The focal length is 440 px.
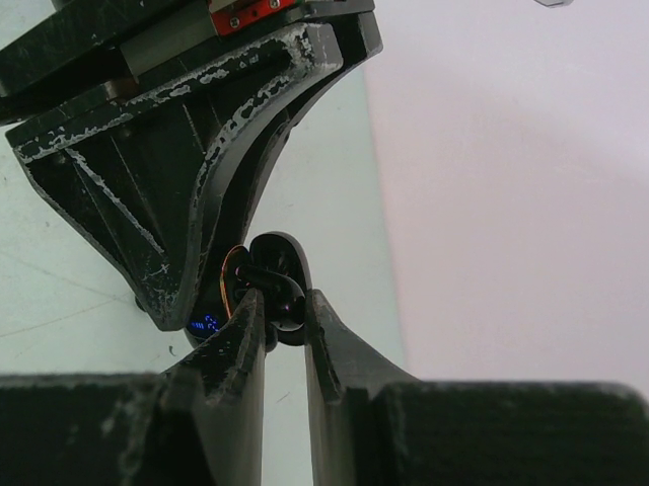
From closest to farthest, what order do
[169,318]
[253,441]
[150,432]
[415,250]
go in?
1. [150,432]
2. [253,441]
3. [169,318]
4. [415,250]

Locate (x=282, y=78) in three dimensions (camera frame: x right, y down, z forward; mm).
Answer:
(-9, -34, 89)

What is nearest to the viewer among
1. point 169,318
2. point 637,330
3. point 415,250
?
point 169,318

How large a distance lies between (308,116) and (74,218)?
49.7cm

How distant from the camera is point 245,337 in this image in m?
0.096

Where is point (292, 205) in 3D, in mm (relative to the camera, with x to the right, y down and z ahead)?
(-43, -49, 565)

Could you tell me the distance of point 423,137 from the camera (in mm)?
697

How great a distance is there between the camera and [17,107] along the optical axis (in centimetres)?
11.2

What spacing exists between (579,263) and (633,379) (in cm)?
16.6

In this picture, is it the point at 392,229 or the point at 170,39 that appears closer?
the point at 170,39

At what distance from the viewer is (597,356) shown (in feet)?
2.060

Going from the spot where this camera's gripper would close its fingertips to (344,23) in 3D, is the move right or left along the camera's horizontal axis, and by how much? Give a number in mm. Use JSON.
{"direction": "right", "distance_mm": 19}

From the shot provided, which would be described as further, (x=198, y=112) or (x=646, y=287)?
(x=646, y=287)

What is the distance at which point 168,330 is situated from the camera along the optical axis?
16.3cm

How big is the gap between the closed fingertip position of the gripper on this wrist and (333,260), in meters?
0.484

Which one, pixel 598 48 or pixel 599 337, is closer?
pixel 598 48

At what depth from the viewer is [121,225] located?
14.0 cm

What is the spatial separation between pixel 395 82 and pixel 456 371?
19.00 inches

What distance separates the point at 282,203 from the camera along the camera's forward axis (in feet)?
1.804

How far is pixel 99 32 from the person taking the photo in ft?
0.307

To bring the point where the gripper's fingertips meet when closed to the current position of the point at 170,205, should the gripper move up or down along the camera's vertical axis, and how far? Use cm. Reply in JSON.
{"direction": "up", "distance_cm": 3.0}

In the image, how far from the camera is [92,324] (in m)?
0.348

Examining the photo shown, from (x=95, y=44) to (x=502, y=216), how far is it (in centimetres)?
64.3

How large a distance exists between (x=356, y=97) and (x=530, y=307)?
414 millimetres

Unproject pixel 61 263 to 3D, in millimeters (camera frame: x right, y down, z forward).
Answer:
(-210, 17, 330)

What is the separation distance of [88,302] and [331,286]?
34.6cm

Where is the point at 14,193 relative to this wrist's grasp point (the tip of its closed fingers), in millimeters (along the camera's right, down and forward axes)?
(-217, -55, 156)
